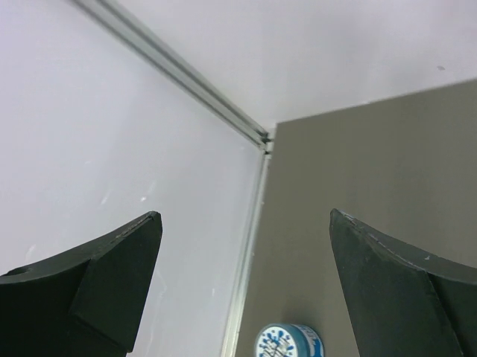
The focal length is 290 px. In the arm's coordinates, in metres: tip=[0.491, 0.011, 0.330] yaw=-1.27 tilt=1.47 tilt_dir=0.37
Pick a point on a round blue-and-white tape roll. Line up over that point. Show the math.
Round blue-and-white tape roll: at (280, 340)
Spot straight below the gripper: (394, 303)
Error right in the picture: about -0.124 m
Error up in the picture: about -0.039 m
Picture right, in the arm's axes = (cos(yaw), sin(yaw)) = (cos(-1.27), sin(-1.27)) = (0.296, -0.955)
Picture up, in the arm's axes = (-sin(yaw), cos(yaw)) = (0.955, 0.296)
Move = error right * picture right + error up * picture up = -0.124 * (0.296, -0.955) + (-0.039) * (0.955, 0.296) = (-0.074, 0.107) m
New position = tip + move = (0.491, 0.011) + (-0.074, 0.107) = (0.417, 0.118) m
Length of the move = sqrt((-0.074)^2 + 0.107^2) = 0.130 m
Already lined up (within 0.02 m)? 0.130 >= 0.02, so no
